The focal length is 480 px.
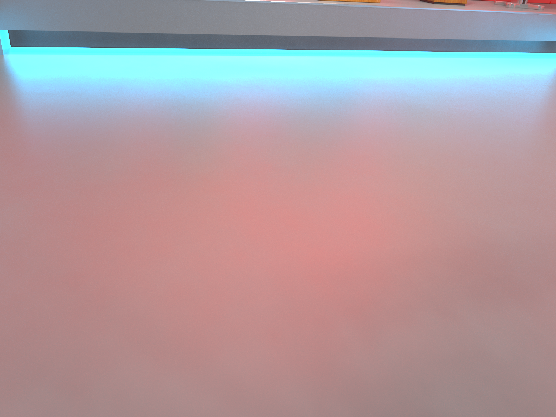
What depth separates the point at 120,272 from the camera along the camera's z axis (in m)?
0.73

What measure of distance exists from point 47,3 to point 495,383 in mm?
2123

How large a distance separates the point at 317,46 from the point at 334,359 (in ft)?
7.50

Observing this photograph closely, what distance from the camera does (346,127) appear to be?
1444 millimetres

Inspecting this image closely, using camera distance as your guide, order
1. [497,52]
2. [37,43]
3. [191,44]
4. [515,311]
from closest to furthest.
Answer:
[515,311]
[37,43]
[191,44]
[497,52]

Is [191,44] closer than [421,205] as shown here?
No

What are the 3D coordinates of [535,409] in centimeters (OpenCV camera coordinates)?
(30, 23, 55)

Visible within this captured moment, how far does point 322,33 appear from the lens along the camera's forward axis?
2.39 m

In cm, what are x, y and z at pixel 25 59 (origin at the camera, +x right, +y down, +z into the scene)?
(-103, -60, 196)

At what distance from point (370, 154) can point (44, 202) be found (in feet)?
2.54

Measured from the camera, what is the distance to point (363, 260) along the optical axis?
807 mm

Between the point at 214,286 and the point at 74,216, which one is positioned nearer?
the point at 214,286

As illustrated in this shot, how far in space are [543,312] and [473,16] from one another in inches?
91.5

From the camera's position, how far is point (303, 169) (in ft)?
3.73

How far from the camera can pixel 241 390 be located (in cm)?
55

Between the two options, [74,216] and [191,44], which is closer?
[74,216]

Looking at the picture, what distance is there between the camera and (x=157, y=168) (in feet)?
3.57

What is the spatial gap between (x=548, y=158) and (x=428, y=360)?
946mm

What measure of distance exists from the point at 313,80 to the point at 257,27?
511 millimetres

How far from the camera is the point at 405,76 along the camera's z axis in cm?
215

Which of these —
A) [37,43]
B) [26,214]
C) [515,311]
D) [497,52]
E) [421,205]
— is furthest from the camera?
[497,52]

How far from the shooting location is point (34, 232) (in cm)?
82

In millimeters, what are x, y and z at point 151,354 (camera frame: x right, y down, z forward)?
(-155, 179, 590)
